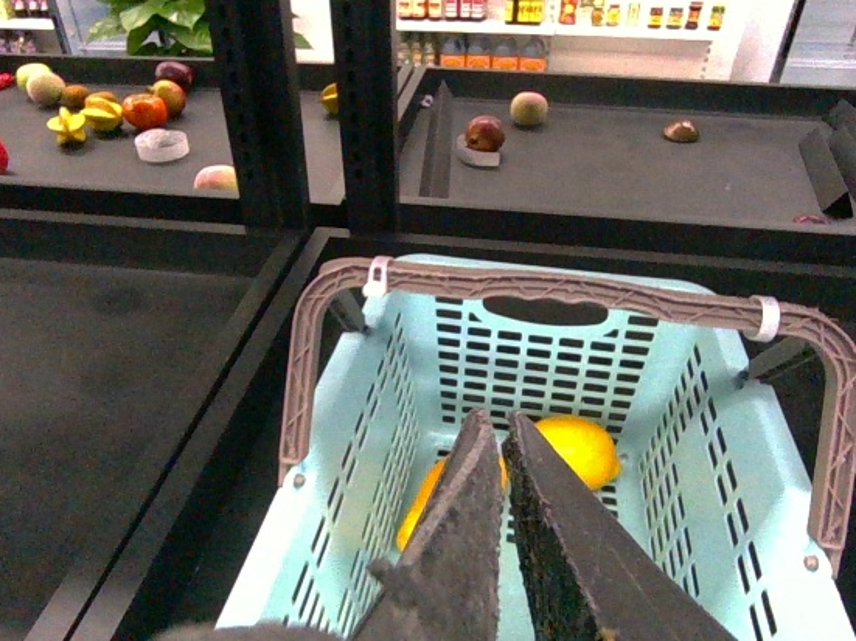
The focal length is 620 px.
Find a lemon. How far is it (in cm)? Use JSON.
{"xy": [580, 441], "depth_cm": 54.1}
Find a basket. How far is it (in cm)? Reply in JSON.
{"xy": [710, 491], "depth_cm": 41.4}
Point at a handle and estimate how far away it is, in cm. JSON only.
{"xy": [760, 317], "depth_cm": 29.6}
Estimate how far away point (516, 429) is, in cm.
9.7
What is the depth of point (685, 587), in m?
0.42
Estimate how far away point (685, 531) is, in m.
0.44
